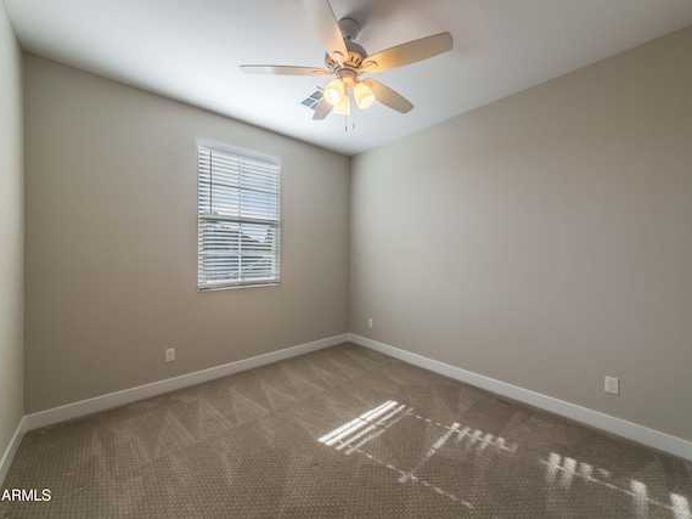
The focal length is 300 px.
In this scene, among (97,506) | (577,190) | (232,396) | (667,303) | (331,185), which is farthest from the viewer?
(331,185)

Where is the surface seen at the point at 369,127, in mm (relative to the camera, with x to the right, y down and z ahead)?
(251, -1415, 3157)

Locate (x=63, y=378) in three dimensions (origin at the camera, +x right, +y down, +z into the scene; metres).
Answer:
(-2.07, 0.88, 2.23)

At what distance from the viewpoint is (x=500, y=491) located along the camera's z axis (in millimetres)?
1563

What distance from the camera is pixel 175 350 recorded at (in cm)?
274

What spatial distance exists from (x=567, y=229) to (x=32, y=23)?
378 centimetres

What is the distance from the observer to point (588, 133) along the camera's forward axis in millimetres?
2118

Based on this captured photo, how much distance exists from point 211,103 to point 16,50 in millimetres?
1183

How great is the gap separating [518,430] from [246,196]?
317 centimetres

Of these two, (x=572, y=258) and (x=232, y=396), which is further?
(x=232, y=396)

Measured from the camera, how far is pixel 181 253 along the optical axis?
9.07 ft

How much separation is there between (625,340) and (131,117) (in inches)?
161

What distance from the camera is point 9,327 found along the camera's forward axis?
1801 millimetres

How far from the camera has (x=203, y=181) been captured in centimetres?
289

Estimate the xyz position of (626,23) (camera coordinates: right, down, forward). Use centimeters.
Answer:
(167, -140, 172)

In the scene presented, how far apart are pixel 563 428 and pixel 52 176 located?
161 inches

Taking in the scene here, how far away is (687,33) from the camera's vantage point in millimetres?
1743

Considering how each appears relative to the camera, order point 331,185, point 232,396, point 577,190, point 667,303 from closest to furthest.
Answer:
point 667,303, point 577,190, point 232,396, point 331,185

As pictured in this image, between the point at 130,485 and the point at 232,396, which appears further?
the point at 232,396

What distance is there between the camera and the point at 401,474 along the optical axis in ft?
5.54

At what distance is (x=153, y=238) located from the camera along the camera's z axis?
8.56ft

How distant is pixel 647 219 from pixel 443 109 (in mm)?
1795
